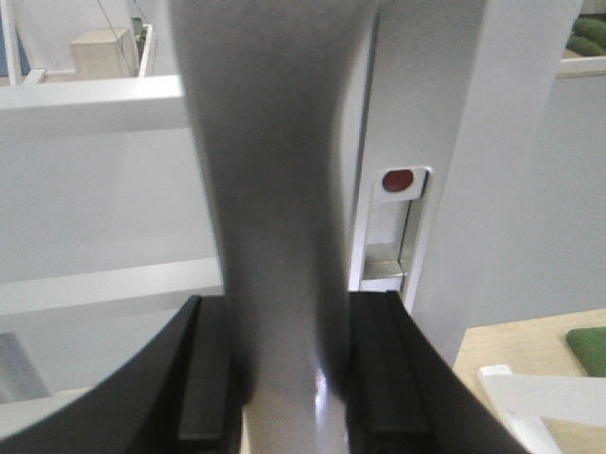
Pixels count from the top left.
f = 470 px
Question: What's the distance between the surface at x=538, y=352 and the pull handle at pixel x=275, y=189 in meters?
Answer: approximately 1.292 meters

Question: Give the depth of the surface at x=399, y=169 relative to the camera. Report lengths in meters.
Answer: approximately 0.233 meters

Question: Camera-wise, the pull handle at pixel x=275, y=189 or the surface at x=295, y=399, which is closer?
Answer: the pull handle at pixel x=275, y=189

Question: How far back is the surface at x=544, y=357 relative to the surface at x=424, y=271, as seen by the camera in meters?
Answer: approximately 0.891 meters

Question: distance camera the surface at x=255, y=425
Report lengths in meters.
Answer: approximately 0.106 meters

